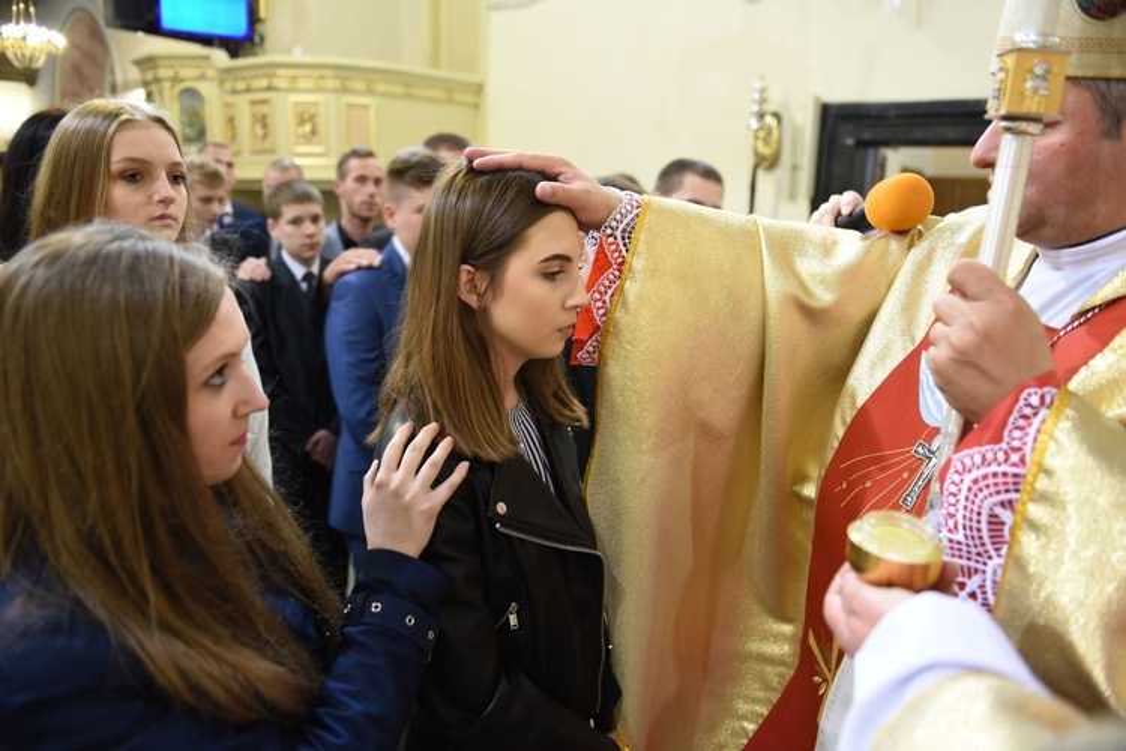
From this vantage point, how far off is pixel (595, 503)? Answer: It's about 1.542 metres away.
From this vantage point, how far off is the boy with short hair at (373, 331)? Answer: It's about 2.363 metres away.
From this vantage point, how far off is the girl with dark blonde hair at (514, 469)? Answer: It's about 1.442 metres away.
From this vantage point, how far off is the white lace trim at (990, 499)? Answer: It's about 1.172 metres away.
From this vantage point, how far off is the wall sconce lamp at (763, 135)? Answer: It's about 4.449 metres away.
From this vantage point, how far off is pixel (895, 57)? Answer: It's about 4.136 metres away.
